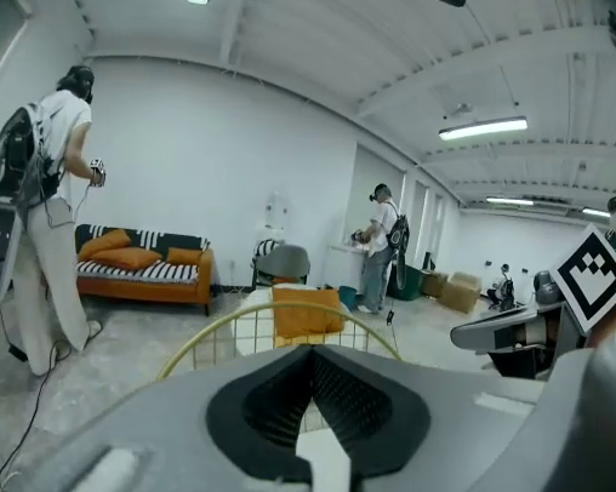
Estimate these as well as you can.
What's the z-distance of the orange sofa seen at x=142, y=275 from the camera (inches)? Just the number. 45.6
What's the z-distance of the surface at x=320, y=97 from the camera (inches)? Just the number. 83.8
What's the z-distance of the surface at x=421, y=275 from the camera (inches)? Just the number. 115.8
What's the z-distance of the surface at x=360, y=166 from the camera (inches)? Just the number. 114.6
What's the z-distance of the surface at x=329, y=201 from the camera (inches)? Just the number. 103.0
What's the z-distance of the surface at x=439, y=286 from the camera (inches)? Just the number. 130.0
